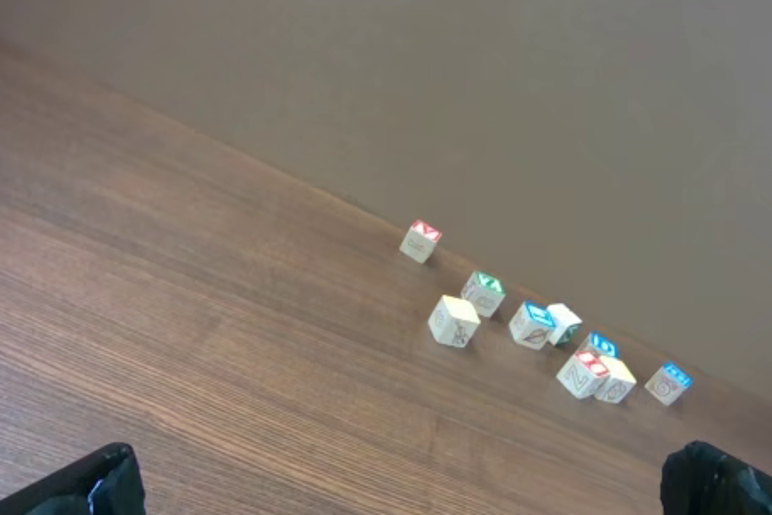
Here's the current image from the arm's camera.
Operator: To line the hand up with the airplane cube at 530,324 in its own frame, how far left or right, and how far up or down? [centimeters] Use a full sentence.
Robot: It's 11.1 cm right and 19.8 cm down in the gripper's frame.
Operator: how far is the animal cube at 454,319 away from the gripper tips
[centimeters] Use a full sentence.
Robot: The animal cube at 454,319 lies roughly 36.4 cm from the fingertips.
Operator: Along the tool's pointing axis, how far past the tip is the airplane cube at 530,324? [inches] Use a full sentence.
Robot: Counting only the direction the gripper points, the airplane cube at 530,324 is ahead of the jaw tips by 15.0 in.
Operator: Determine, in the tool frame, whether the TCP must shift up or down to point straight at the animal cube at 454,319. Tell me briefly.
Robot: Go down.
